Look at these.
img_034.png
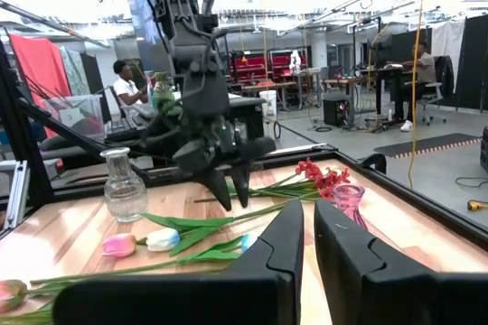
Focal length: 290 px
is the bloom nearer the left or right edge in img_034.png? left
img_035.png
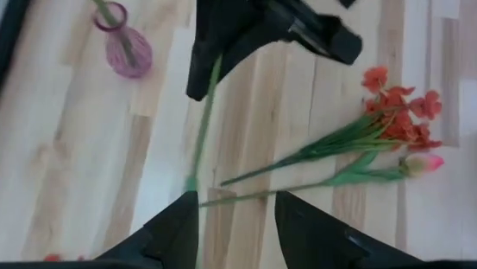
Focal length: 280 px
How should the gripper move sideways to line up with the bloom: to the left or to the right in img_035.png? right
